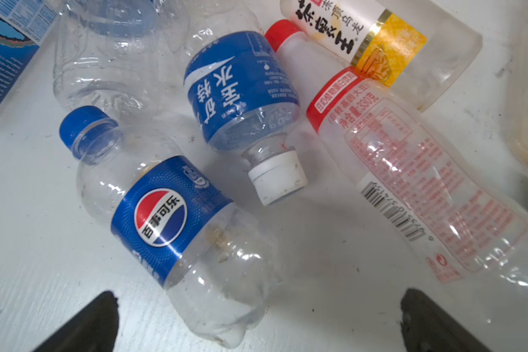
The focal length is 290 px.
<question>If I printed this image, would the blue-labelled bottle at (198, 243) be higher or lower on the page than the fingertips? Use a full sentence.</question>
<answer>The blue-labelled bottle at (198, 243) is higher in the image.</answer>
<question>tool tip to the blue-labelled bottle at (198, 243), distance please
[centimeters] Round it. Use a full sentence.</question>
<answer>Distance from the claw tips to the blue-labelled bottle at (198, 243) is estimated at 5 cm.</answer>
